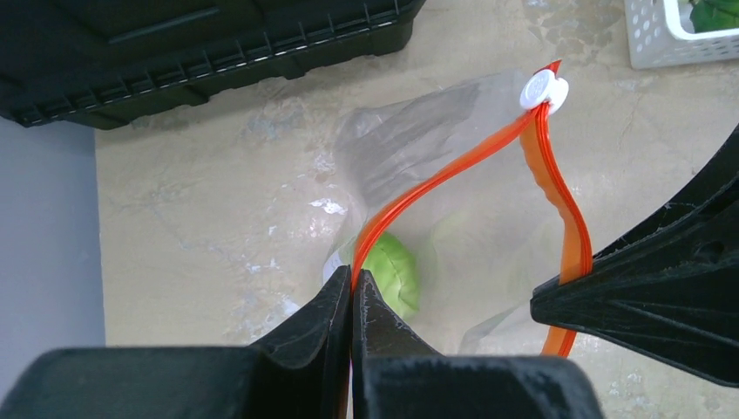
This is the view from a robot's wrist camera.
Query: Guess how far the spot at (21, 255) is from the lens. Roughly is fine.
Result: roughly 15 inches
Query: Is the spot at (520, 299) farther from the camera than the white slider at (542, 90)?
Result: yes
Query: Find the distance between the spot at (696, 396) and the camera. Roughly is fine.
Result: roughly 15 inches
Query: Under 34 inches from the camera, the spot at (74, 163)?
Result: yes
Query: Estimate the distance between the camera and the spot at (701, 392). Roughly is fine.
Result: roughly 15 inches
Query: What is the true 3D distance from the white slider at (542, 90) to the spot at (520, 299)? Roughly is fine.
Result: roughly 12 inches
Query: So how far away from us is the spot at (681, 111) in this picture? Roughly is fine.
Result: roughly 15 inches
